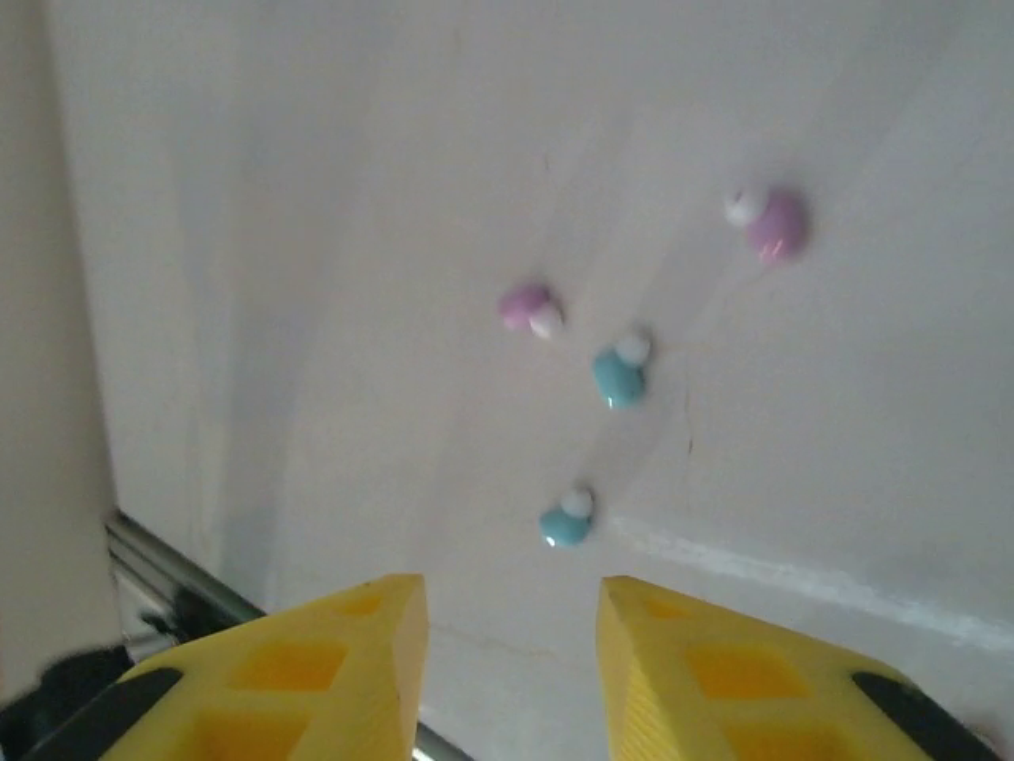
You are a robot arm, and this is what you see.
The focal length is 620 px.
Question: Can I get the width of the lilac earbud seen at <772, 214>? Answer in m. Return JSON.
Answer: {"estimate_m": 0.024}

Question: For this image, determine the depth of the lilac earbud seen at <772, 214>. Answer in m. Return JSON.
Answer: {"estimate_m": 0.176}

